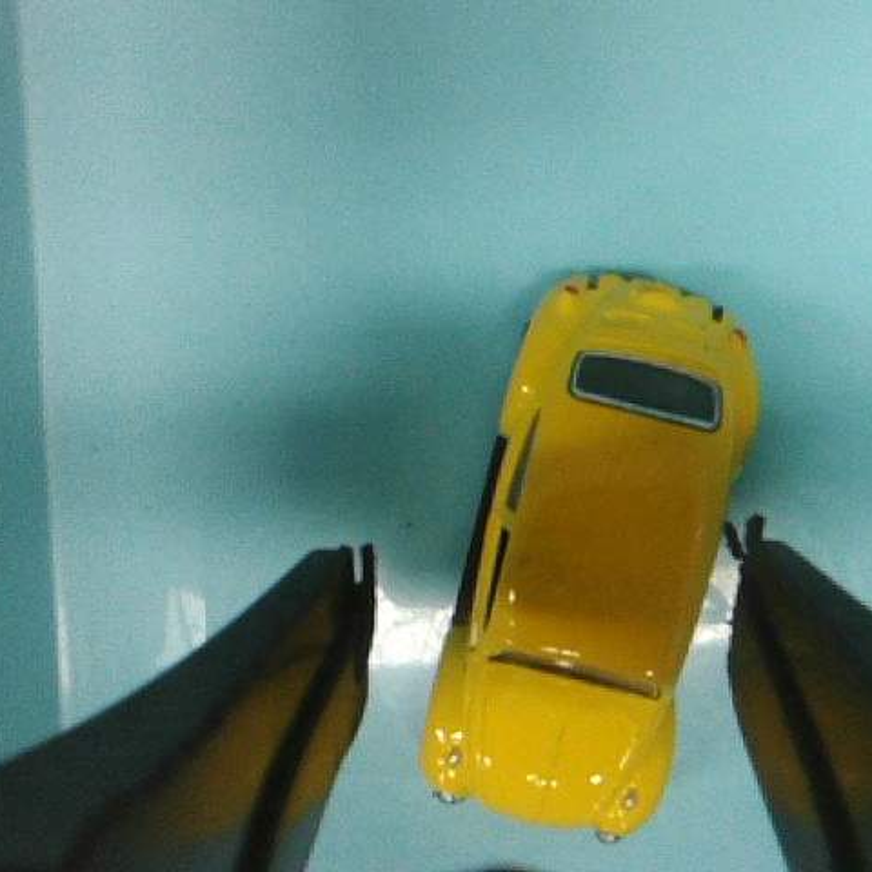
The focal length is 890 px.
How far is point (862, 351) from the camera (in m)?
0.187
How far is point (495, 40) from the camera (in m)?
0.183
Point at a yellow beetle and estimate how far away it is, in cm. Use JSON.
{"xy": [633, 404], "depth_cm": 15.5}
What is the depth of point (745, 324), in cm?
18.7
